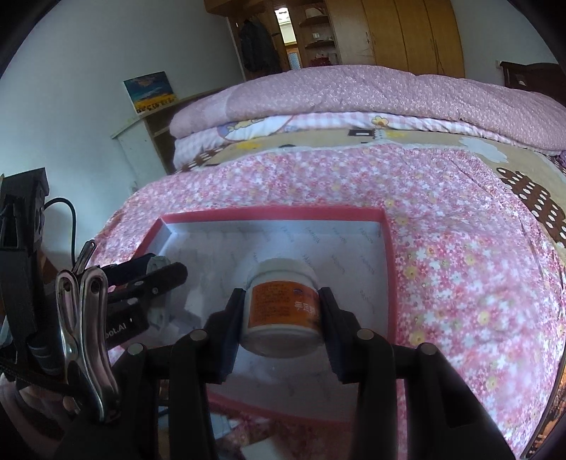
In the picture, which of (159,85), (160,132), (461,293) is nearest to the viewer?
(461,293)

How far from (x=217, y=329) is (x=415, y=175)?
34.5 cm

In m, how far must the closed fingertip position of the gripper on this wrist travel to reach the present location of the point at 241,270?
0.09

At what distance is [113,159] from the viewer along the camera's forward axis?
1.11m

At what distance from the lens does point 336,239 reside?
0.21 m

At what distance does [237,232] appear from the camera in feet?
0.81

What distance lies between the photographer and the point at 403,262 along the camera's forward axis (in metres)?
0.17

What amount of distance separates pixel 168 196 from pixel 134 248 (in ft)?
0.57

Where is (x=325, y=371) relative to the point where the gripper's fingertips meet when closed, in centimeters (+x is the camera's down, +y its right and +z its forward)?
(5.9, 3.0, 0.5)

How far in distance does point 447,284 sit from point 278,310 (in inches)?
6.16

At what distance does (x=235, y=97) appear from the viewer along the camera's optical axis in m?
0.60

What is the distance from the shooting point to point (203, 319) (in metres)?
0.18

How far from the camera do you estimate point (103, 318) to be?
0.08 m

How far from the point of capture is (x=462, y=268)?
15.0cm

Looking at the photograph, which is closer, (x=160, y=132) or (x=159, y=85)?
(x=160, y=132)

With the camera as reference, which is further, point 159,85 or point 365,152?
point 159,85

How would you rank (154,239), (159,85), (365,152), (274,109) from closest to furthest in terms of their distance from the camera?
1. (154,239)
2. (365,152)
3. (274,109)
4. (159,85)

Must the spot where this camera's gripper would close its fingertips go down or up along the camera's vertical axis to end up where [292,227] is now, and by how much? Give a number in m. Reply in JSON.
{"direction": "up", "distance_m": 0.047}

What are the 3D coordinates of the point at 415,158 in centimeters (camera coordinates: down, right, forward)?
(-14.8, 24.6, 33.1)

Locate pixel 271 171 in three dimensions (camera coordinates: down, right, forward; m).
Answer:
(-0.113, -0.019, 0.358)

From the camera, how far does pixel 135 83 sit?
1.10 m

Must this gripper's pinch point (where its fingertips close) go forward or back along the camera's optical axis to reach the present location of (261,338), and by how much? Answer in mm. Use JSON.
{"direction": "back", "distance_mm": 40}

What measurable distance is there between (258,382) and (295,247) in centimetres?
12.8

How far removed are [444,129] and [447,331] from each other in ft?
2.09

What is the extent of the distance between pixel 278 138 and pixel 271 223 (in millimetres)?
460

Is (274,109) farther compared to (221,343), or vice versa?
(274,109)

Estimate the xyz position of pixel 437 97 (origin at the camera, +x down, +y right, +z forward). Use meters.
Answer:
(-0.410, 0.452, 0.414)
